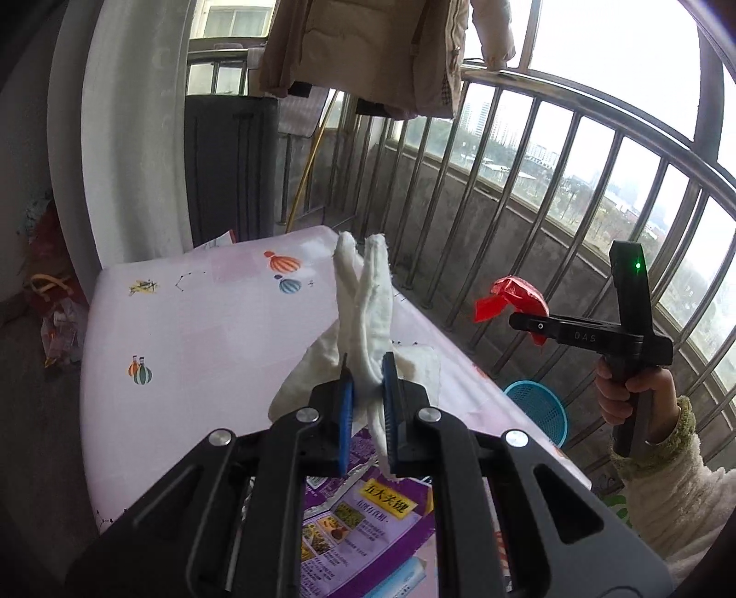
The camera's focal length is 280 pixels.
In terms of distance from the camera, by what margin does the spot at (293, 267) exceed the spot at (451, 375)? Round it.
0.14 m
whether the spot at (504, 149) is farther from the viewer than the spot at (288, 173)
no
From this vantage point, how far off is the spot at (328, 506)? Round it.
0.20 m
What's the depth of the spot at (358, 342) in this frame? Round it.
0.12 m
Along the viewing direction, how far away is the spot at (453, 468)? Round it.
0.06 m
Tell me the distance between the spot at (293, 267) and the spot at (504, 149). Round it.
0.81 m
